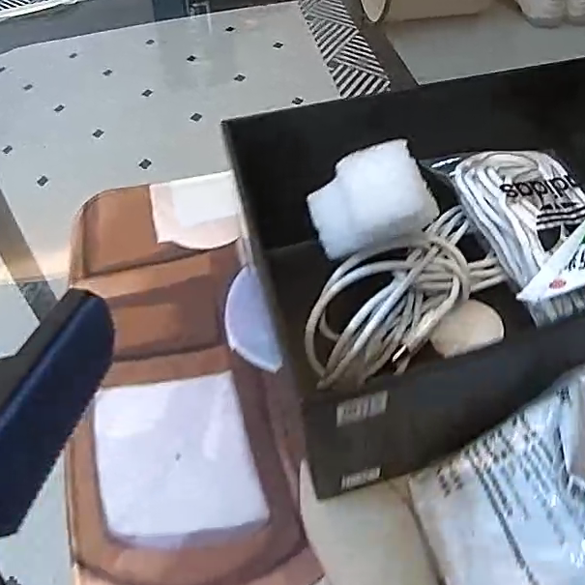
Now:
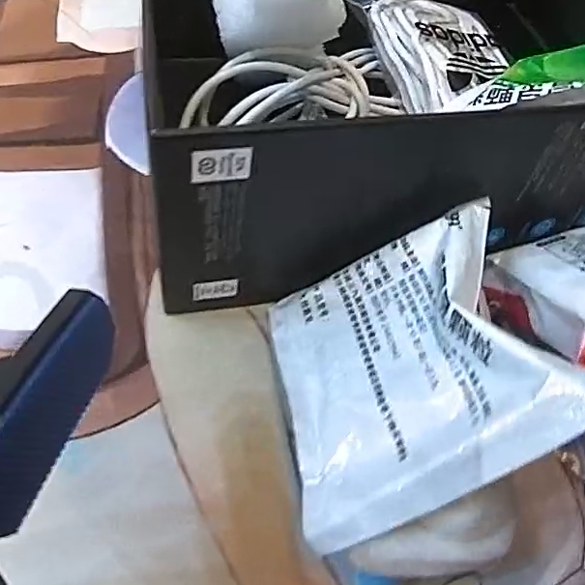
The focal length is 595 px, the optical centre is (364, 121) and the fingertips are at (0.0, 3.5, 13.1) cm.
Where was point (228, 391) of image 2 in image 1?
[384, 561]
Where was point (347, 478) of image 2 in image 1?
out of view
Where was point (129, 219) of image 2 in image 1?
[268, 418]
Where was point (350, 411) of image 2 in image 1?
[493, 568]
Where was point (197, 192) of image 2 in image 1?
[343, 430]
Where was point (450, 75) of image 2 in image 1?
[540, 234]
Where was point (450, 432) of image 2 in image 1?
[579, 580]
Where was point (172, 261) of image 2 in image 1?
[318, 456]
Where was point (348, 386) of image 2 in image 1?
[489, 547]
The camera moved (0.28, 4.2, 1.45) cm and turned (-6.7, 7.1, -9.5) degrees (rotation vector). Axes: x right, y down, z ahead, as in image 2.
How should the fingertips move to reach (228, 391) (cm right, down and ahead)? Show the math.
Match in image 1: (384, 561)
Lens distortion: too large to triangulate
Depth ≈ 14.7 cm
Right of the camera ≈ -3.7 cm
Down from the camera ≈ 7.3 cm
Offset = (right, down, depth) - fingertips = (-3.7, 7.3, 14.7) - (0.0, 3.5, 13.1) = (-3.7, 3.8, 1.6) cm
If I closed now, would that point be between the fingertips? no
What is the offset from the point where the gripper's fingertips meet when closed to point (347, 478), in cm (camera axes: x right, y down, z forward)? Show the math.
Match in image 1: out of view, so can't triangulate
Depth ≈ 11.1 cm
Right of the camera ≈ -0.4 cm
Down from the camera ≈ 7.6 cm
Offset = (right, down, depth) - fingertips = (-0.4, 7.6, 11.1) - (0.0, 3.5, 13.1) = (-0.4, 4.1, -2.0) cm
If I closed now, would that point be between the fingertips? no
